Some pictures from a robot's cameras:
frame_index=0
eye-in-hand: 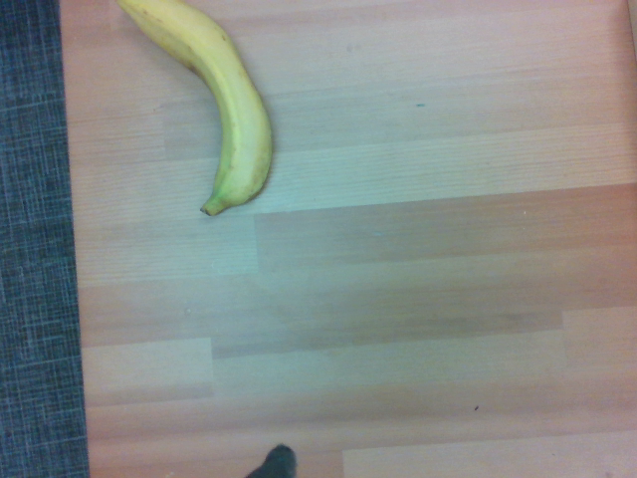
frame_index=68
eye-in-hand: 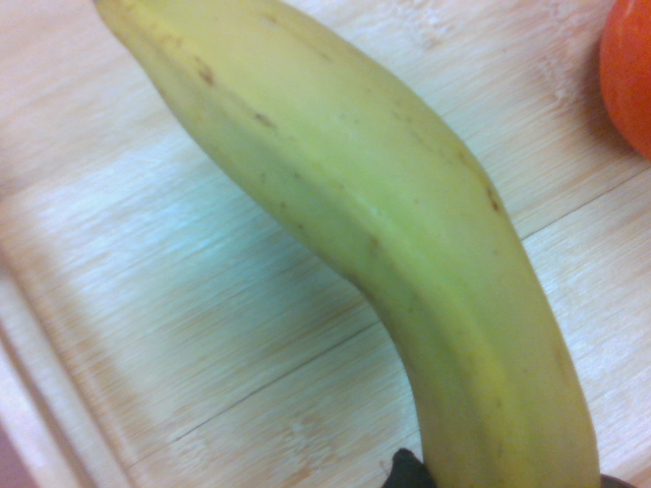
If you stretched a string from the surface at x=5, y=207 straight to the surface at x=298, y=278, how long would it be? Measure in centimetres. approximately 9.2 cm
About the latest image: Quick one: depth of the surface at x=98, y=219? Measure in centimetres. approximately 19.2 cm
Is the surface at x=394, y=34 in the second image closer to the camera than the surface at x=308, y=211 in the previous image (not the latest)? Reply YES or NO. YES
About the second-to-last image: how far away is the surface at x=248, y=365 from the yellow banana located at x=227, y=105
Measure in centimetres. approximately 17.8 cm
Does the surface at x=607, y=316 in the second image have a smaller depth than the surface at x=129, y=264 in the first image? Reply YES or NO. YES
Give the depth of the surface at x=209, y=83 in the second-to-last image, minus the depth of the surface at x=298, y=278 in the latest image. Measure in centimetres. 20.8 cm
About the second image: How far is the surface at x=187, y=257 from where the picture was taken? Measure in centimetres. approximately 19.6 cm
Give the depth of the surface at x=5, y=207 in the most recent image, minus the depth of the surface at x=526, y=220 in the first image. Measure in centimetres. -23.2 cm
